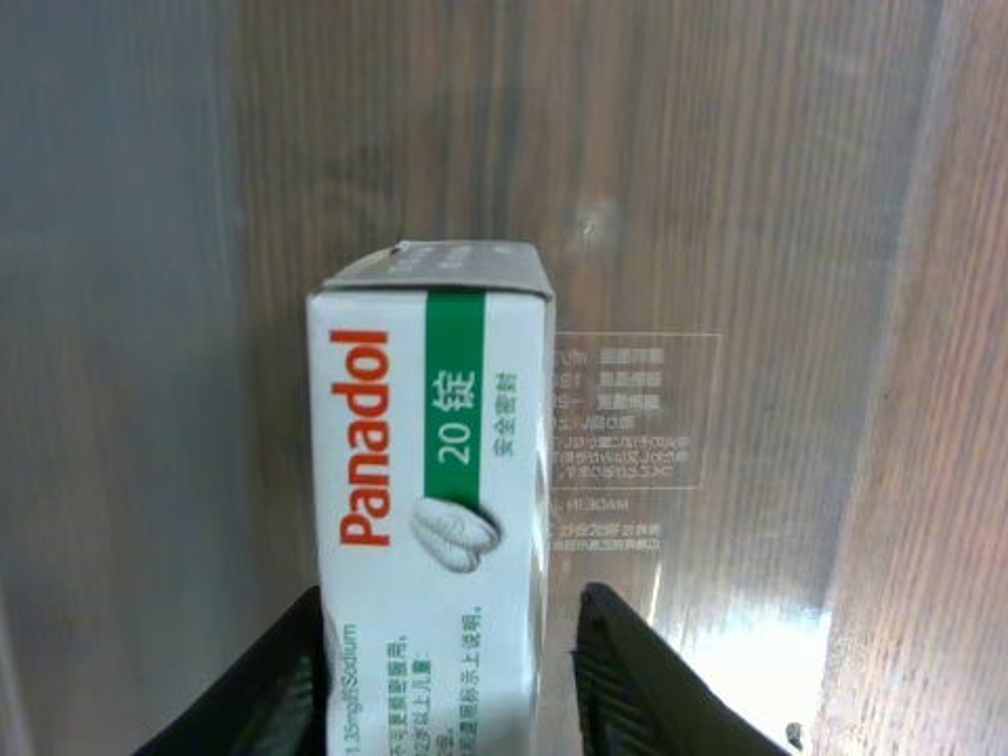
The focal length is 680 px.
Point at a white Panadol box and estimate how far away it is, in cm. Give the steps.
Pixel: (431, 318)
Endpoints: (318, 498), (544, 498)
Size in pixels = 544 - 318 = 226 px
True size ≈ 2.4 cm
Depth = focal length * true size / size in pixels = 680 * 2.4 / 226 = 7.2 cm
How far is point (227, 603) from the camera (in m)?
0.136
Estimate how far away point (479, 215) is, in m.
0.114
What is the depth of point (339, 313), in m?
0.068
